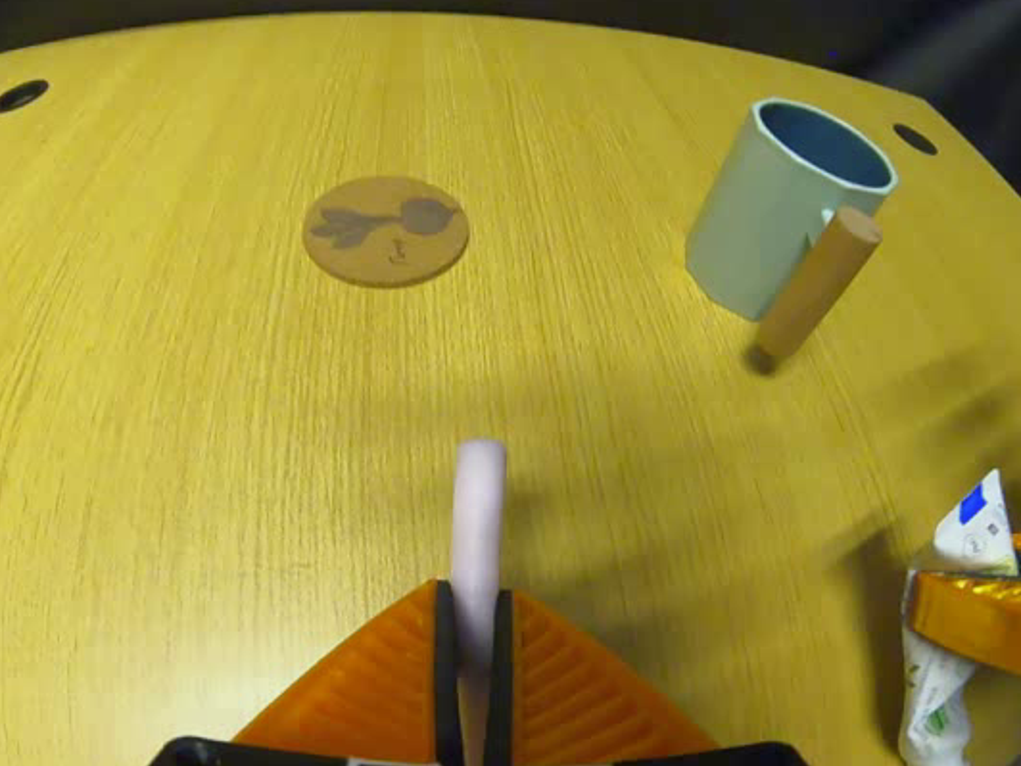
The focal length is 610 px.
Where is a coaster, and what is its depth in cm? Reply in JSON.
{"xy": [386, 229], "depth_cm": 25.9}
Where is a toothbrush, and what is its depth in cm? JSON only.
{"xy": [478, 513], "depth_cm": 13.4}
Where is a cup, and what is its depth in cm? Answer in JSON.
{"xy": [782, 206], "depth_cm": 21.5}
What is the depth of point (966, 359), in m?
0.275
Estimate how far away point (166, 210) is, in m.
0.249
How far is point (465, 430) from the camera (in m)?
0.206
